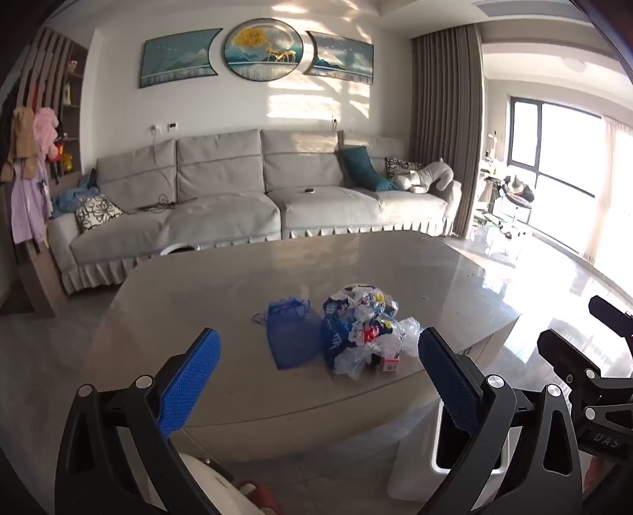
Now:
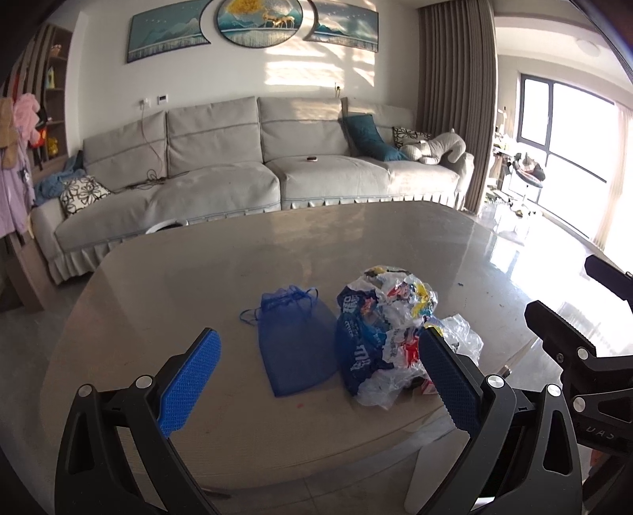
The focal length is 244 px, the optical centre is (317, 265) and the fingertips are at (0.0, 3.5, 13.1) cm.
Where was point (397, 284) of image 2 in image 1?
[364, 294]
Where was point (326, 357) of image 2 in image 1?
[313, 344]
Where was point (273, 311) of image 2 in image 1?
[277, 314]
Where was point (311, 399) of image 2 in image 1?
[304, 370]
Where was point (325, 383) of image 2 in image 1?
[313, 360]
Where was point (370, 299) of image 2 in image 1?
[344, 304]
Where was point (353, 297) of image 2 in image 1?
[333, 304]
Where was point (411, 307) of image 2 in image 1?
[371, 308]
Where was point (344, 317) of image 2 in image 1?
[326, 317]
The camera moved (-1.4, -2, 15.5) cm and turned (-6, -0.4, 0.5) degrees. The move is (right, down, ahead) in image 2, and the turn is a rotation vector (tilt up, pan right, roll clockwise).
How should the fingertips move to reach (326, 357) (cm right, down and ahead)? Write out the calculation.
Match in image 1: (313, 344)
Lens distortion: small
With the camera's turn undone = (313, 344) rotated by (6, 0.4, -0.5) degrees = (315, 317)
Shift in y = 317 − 357 = -40 px
Pixels from centre = 317 − 265 = 52 px
Depth = (focal length × move down − pixels from centre × move ahead) / shift = (244 × (-2) − 52 × 15.5) / (-40) = (-488 − 806) / (-40) = -1294 / (-40) = 32.4 cm
Right of the camera ≈ 1.3 cm
Down from the camera ≈ 12.8 cm
From the fingertips = (right, down, depth) − fingertips = (1.3, 12.8, 32.4) − (0.0, 3.5, 13.1) = (1.3, 9.3, 19.3) cm
Would the fingertips close on that exact spot? no
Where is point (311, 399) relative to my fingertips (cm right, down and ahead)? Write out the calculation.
Match in image 1: (304, 370)
Lens distortion: too large to triangulate
Depth by eye ≈ 26.8 cm
Right of the camera ≈ -0.7 cm
Down from the camera ≈ 16.3 cm
From the fingertips = (right, down, depth) − fingertips = (-0.7, 16.3, 26.8) − (0.0, 3.5, 13.1) = (-0.7, 12.8, 13.7) cm
Would the fingertips close on that exact spot? no
